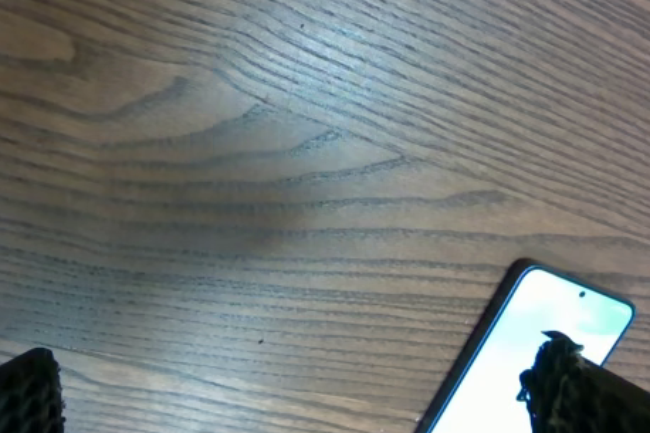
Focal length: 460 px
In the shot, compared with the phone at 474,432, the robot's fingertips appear higher.
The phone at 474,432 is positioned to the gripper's right.
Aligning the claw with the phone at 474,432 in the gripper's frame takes 4.0 inches to the right and 5.5 inches down.
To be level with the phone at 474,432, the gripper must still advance 3.7 inches.
